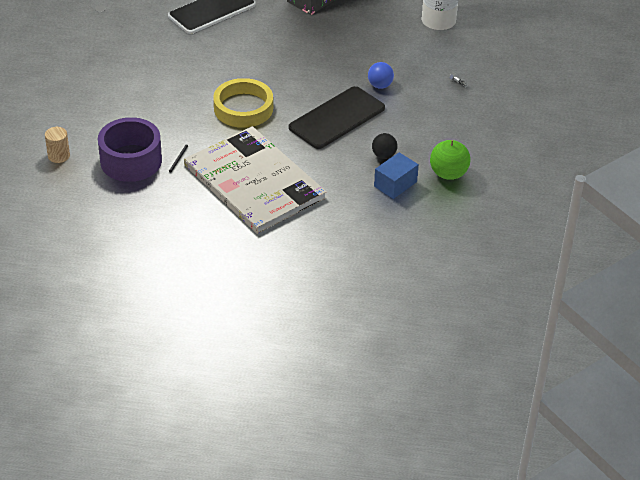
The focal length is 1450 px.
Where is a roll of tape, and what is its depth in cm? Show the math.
Location: (133, 161)
Opposite edges: (99, 151), (160, 147)
Size in pixels = sqrt((160 - 99)**2 + (151 - 147)**2) = 61 px
Actual size ~ 9.1 cm
Depth = focal length * actual size / size in pixels = 1450 * 9.1 / 61 = 216.3 cm
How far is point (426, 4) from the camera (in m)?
2.478
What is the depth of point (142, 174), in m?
2.201
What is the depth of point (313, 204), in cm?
217.5
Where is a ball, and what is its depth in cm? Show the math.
Location: (380, 75)
Opposite edges: (381, 62), (381, 88)
Size in pixels = 88 - 62 = 26 px
Actual size ~ 4.2 cm
Depth = focal length * actual size / size in pixels = 1450 * 4.2 / 26 = 234.2 cm
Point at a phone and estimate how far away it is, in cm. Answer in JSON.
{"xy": [207, 13], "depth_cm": 250.4}
